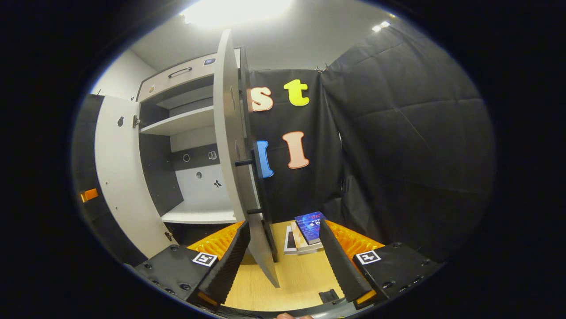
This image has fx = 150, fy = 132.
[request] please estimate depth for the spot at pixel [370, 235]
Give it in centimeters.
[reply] 74.3 cm
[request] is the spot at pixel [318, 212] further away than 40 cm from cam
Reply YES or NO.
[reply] YES
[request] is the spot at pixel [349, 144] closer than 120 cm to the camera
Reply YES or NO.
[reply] YES
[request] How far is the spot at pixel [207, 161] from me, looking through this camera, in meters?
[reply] 0.684 m
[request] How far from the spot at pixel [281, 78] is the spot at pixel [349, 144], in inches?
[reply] 30.7 in
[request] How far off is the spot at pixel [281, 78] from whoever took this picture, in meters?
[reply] 0.961 m
